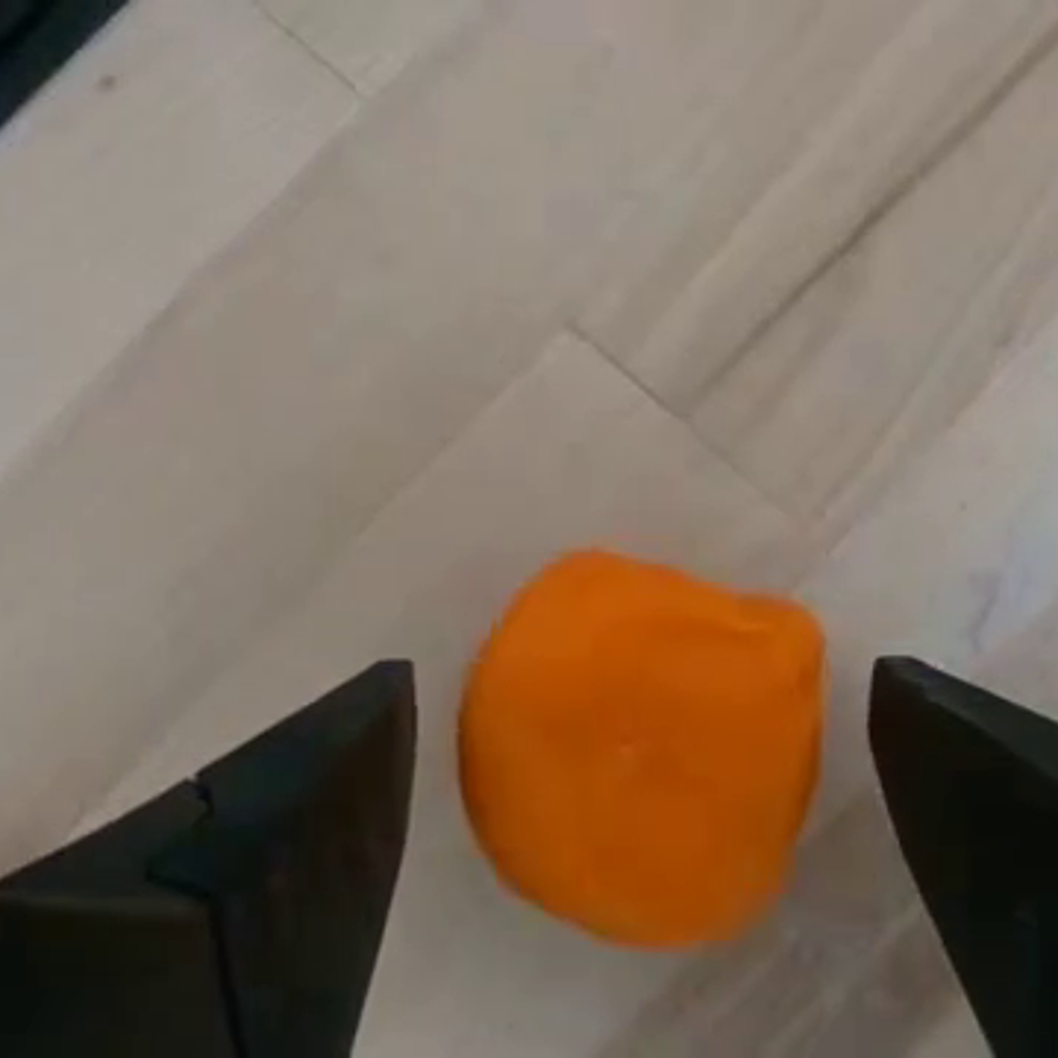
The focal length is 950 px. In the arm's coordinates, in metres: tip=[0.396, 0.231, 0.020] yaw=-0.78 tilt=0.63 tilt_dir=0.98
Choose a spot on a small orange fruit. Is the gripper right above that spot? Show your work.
Small orange fruit: pixel (639, 747)
Spot straight below the gripper: (640, 691)
Offset right in the picture ≈ 0.000 m
Offset up in the picture ≈ -0.007 m
Picture right, in the arm's axes = (cos(yaw), sin(yaw)) = (cos(-0.78), sin(-0.78)) = (0.711, -0.703)
Picture up, in the arm's axes = (-sin(yaw), cos(yaw)) = (0.703, 0.711)
Move = offset right × picture right + offset up × picture up = 0.000 × (0.711, -0.703) + (-0.007) × (0.703, 0.711) = (-0.005, -0.005) m
Goal = tip + move = (0.396, 0.231) + (-0.005, -0.005) = (0.391, 0.226) m
Distance to move = √((-0.005)² + (-0.005)²) = 0.007 m
Lined up (within 0.02 m)? 0.007 < 0.02, so yes
